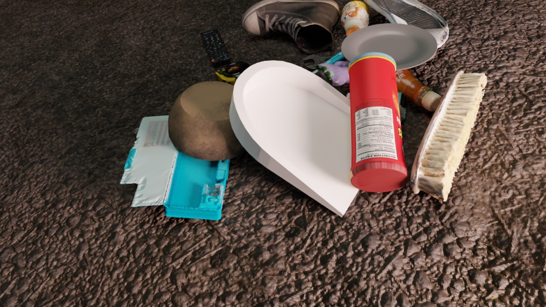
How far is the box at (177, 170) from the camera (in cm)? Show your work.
Opposite edges: (127, 155), (226, 181)
Physical size across the view: about 17.8 cm
Size in pixels = sqrt((226 - 127)^2 + (181 - 155)^2) = 102 px
Focal length: about 490 px
Depth = focal length * physical size / size in pixels = 490 * 17.8 / 102 = 85.5 cm
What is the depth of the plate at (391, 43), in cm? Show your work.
Opposite edges: (343, 40), (436, 50)
Physical size across the view: about 18.0 cm
Size in pixels = sqrt((436 - 343)^2 + (50 - 40)^2) = 94 px
Depth = focal length * physical size / size in pixels = 490 * 18.0 / 94 = 93.8 cm
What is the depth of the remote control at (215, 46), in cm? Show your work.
Opposite edges: (209, 30), (223, 65)
Physical size across the view: about 9.2 cm
Size in pixels = sqrt((223 - 209)^2 + (65 - 30)^2) = 38 px
Depth = focal length * physical size / size in pixels = 490 * 9.2 / 38 = 118.6 cm
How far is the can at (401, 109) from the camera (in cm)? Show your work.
Opposite edges: (345, 94), (405, 118)
Physical size across the view: about 11.5 cm
Size in pixels = sqrt((405 - 345)^2 + (118 - 94)^2) = 65 px
Depth = focal length * physical size / size in pixels = 490 * 11.5 / 65 = 86.7 cm
